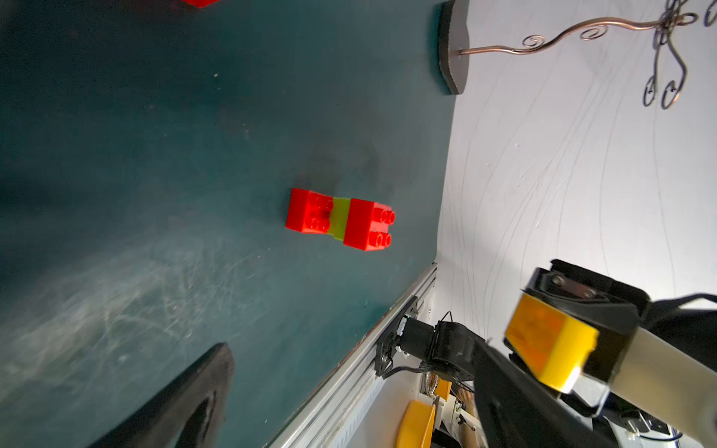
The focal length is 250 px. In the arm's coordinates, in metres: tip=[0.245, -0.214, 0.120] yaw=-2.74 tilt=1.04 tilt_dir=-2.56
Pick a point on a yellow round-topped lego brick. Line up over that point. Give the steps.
Yellow round-topped lego brick: at (549, 348)
Going straight down, the gripper lands at: (198, 277)
Offset right in the image ≈ 0.073 m
Offset up in the image ≈ -0.021 m
Image right, in the arm's axes = (cos(yaw), sin(yaw)) = (cos(-2.74), sin(-2.74)) = (-0.920, -0.391)
Image up, in the arm's axes = (-sin(yaw), cos(yaw)) = (0.391, -0.920)
Move = offset right · image right + offset up · image up = 0.073 · (-0.920, -0.391) + (-0.021) · (0.391, -0.920) = (-0.075, -0.009) m
Target = tip + move = (0.245, -0.214) + (-0.075, -0.009) = (0.170, -0.223) m
Length of the move = √((-0.075)² + (-0.009)²) = 0.076 m
Lined up before moving (within 0.02 m)? 0.076 ≥ 0.02, so no
